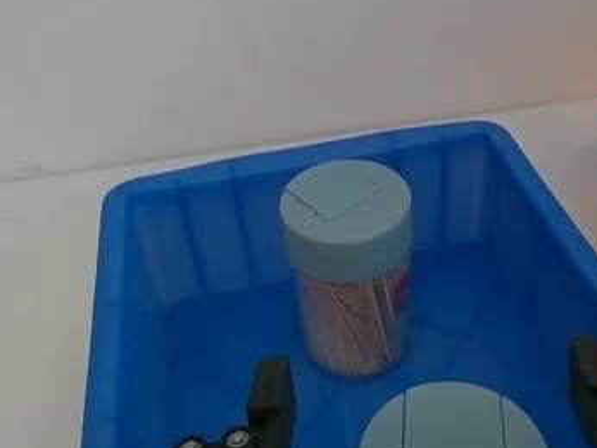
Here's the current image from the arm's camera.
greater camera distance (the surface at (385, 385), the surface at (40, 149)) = The surface at (40, 149)
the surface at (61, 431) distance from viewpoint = 11.7 in
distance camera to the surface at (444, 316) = 12.2 in
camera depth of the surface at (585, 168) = 15.2 in
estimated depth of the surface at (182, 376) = 11.7 in
